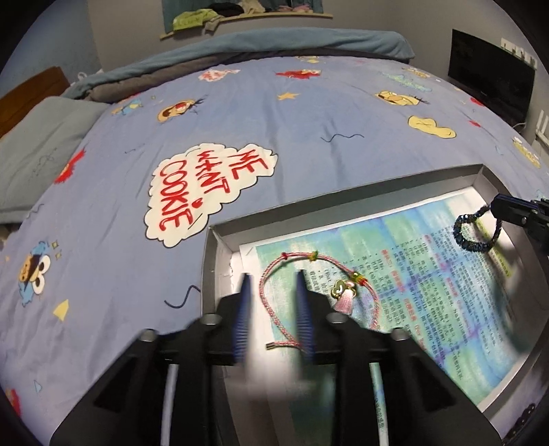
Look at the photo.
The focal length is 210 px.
Question: The point at (235, 256) or the point at (237, 375): which one is nearer the camera?
[A] the point at (237, 375) [B] the point at (235, 256)
Answer: [A]

Question: distance camera the point at (308, 308)
[A] 4.2 cm [B] 8.9 cm
Answer: [B]

Question: please estimate depth for the point at (341, 287)
[A] 28.5 cm [B] 8.9 cm [C] 19.3 cm [D] 13.1 cm
Answer: [D]

Question: Do you think the point at (425, 178) or the point at (390, 292) is closer to the camera?
[A] the point at (425, 178) [B] the point at (390, 292)
Answer: [B]

Question: Report the depth value at the point at (300, 221).
[A] 31.1 cm [B] 64.5 cm [C] 15.0 cm
Answer: [C]

Question: What is the distance between the point at (390, 292) and the point at (300, 221), measured point to point?
[A] 14.1 cm [B] 8.2 cm
Answer: [B]

Question: How far are the point at (237, 375) and the point at (425, 178) from each other?
[A] 20.6 cm [B] 37.5 cm [C] 68.5 cm
Answer: [A]

